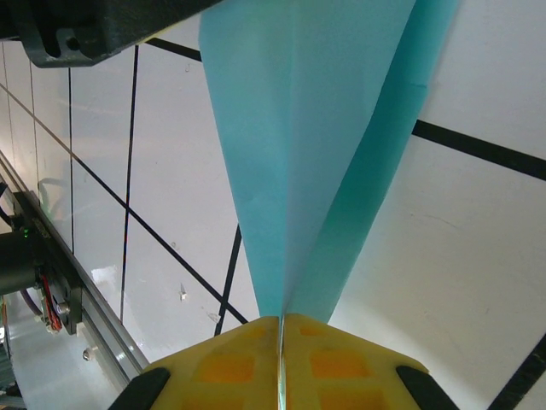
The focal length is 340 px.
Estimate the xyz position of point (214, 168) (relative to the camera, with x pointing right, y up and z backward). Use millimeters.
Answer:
(-25, 17, -146)

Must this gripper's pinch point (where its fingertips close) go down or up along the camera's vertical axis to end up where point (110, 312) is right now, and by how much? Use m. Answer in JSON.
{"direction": "down", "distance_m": 0.048}

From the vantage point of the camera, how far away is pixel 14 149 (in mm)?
407

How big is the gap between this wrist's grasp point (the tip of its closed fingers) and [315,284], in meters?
0.024

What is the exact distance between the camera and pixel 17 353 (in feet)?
2.223

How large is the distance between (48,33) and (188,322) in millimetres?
146

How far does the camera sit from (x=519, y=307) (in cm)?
7.7

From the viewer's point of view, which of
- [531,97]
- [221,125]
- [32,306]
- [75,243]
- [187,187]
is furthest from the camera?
[32,306]

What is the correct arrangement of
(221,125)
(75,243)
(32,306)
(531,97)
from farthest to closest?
(32,306) → (75,243) → (221,125) → (531,97)

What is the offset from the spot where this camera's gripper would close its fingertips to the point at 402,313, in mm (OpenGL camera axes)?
(35, 4, -4)

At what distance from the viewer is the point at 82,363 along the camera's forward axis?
344 millimetres

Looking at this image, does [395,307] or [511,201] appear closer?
[511,201]

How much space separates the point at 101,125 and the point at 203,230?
12.0 centimetres

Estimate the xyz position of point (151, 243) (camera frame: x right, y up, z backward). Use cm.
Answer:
(-7.1, -2.1, -19.8)

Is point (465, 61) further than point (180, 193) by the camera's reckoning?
No

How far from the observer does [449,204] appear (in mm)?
84

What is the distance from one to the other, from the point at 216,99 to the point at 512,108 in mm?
99

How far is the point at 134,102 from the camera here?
185 mm

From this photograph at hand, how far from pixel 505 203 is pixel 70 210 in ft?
1.044

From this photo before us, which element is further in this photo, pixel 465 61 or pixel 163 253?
pixel 163 253

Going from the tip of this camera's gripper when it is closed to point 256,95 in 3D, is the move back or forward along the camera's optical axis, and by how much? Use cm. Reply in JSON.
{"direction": "forward", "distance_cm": 2.6}

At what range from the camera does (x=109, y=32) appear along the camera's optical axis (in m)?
0.076

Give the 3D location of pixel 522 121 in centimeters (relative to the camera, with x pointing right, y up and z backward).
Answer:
(5.3, 1.9, -7.1)

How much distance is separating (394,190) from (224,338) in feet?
0.193

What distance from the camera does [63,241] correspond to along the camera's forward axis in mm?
325

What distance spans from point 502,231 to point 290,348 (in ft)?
0.181

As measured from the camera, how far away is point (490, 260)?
0.080 metres
